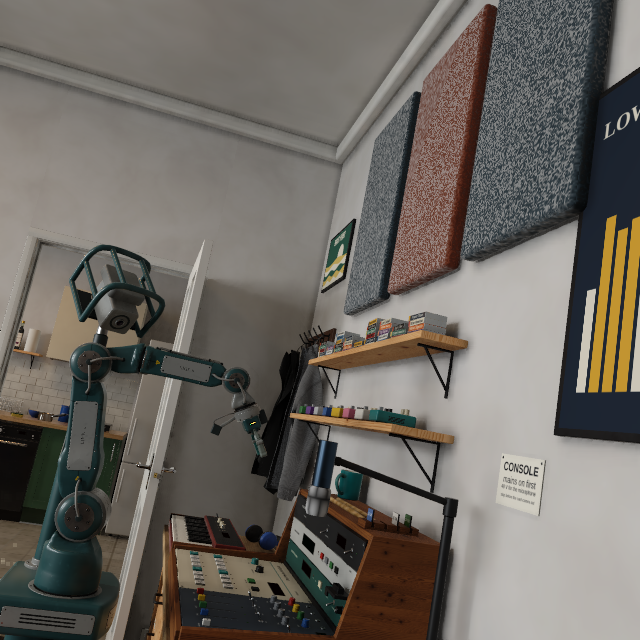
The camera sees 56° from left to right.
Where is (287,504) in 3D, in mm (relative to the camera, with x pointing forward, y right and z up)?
(3253, -175, -993)

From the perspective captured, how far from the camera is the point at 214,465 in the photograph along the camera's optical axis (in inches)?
134.81

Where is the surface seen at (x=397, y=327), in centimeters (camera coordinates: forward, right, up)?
(188.8, 24.2, -2.3)

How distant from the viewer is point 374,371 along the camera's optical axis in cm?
235.9

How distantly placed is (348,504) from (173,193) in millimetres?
2337

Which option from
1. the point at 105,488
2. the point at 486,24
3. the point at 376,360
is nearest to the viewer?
the point at 486,24

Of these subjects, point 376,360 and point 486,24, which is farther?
point 376,360

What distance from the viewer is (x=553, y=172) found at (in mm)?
1334

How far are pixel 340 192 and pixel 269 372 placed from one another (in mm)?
1189

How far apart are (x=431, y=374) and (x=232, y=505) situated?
6.542ft

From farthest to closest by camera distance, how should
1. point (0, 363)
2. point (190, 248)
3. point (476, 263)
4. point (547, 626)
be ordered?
point (190, 248), point (0, 363), point (476, 263), point (547, 626)

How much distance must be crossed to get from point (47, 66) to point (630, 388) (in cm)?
350.7

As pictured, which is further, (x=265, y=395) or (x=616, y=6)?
(x=265, y=395)

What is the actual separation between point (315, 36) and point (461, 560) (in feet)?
7.634

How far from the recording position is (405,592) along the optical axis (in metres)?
1.439

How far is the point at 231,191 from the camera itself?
11.975 feet

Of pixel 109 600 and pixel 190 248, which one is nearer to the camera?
pixel 109 600

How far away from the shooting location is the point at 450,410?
1667 mm

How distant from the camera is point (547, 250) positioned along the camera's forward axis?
54.37 inches

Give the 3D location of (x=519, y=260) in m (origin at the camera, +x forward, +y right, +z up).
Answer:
(1.491, 0.492, 0.147)

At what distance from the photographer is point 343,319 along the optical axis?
2.987m

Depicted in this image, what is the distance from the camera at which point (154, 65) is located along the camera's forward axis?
3.271 metres

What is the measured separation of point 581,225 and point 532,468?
1.682 ft
